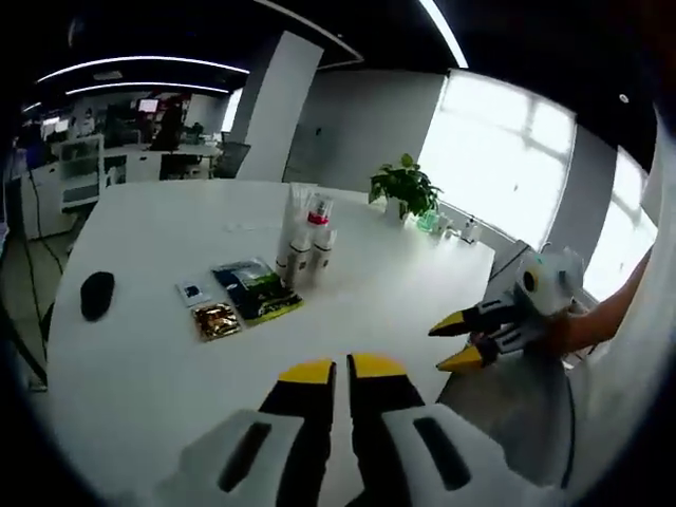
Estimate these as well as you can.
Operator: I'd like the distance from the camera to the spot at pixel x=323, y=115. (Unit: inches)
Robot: approximately 124.2 inches
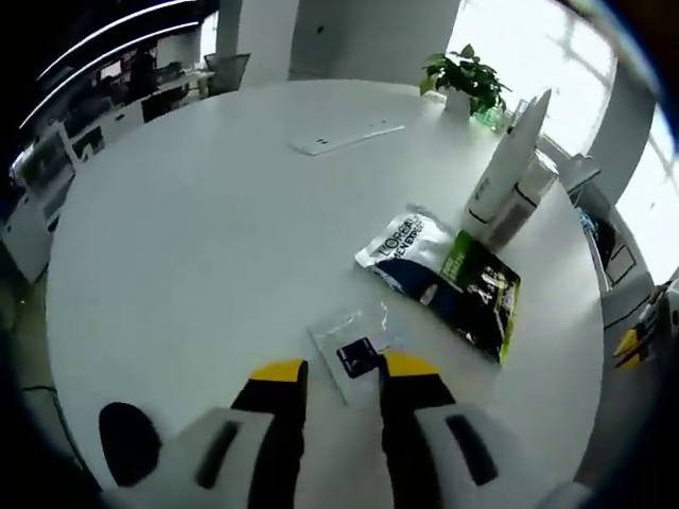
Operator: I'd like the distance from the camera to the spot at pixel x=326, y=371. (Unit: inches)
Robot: approximately 5.0 inches
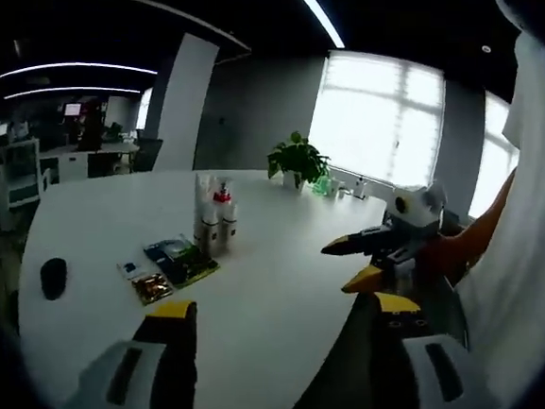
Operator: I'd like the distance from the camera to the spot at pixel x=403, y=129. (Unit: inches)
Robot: approximately 77.7 inches
